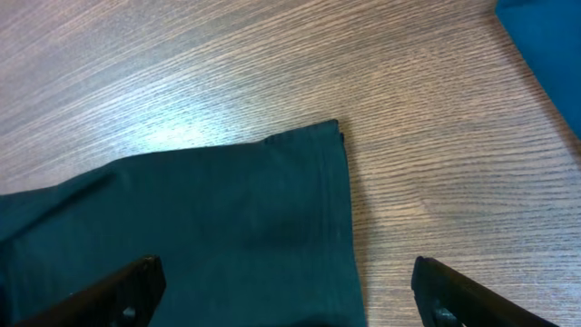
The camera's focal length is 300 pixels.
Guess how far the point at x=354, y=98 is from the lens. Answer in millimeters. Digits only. 185
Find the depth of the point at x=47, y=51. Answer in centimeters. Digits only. 26.7
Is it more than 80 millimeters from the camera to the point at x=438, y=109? Yes.
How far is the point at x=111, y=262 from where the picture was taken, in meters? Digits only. 0.270
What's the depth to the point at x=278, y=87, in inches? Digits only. 7.9
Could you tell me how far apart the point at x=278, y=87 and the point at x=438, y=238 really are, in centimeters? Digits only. 14.0
